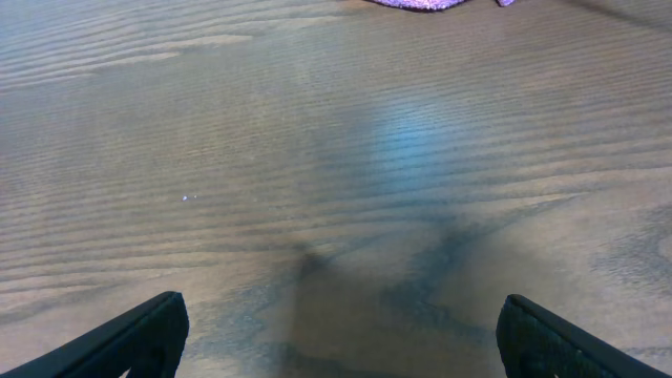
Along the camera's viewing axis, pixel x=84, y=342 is 6.4 cm out.
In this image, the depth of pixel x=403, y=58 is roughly 23.6 cm.
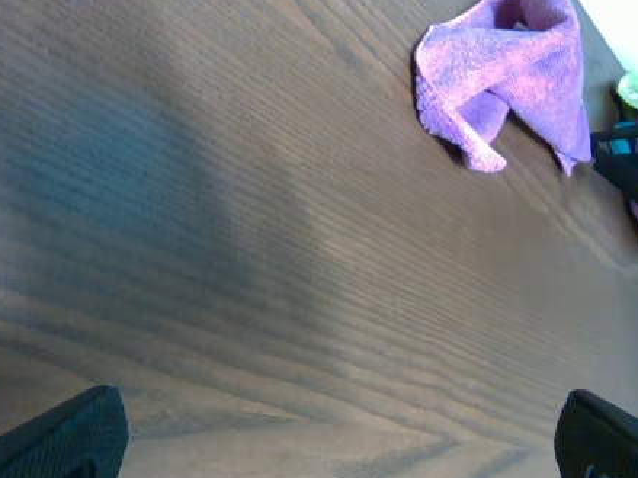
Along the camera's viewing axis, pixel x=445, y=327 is 26.5 cm out.
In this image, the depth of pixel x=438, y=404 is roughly 24.8 cm.
